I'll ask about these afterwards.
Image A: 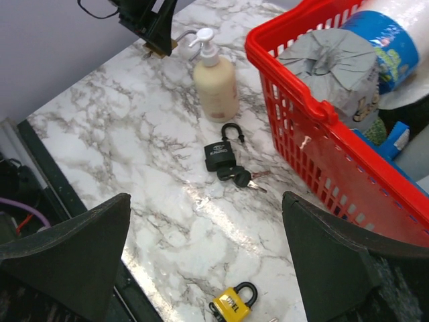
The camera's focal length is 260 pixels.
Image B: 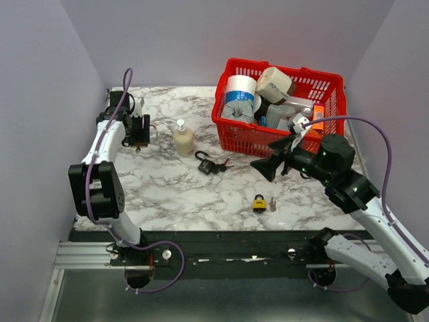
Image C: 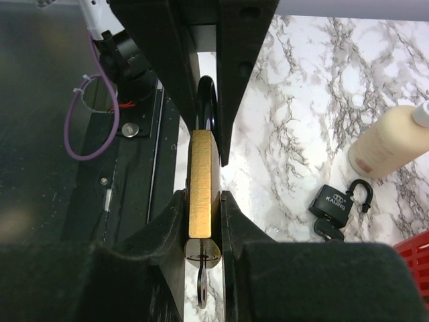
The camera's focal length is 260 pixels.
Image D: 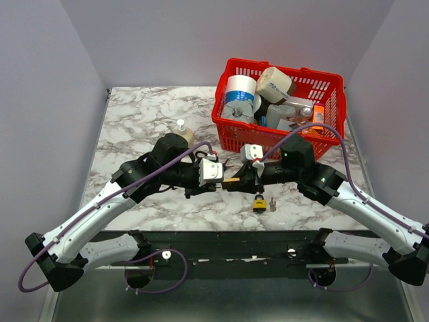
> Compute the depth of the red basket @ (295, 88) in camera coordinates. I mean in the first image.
about 262 millimeters
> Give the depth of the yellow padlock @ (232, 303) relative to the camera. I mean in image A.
about 368 millimeters
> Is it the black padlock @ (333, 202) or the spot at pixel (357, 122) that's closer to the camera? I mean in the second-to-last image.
the black padlock @ (333, 202)
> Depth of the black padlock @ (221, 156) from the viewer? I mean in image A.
about 487 millimeters
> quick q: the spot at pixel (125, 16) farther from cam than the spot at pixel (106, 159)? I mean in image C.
no
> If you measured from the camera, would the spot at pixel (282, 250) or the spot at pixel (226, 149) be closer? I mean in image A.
the spot at pixel (282, 250)
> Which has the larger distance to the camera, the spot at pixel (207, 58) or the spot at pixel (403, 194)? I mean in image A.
the spot at pixel (207, 58)
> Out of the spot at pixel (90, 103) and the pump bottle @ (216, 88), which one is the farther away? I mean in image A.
the spot at pixel (90, 103)
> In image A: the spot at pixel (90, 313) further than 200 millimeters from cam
no
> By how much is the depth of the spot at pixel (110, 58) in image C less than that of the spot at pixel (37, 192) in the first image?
145 millimeters
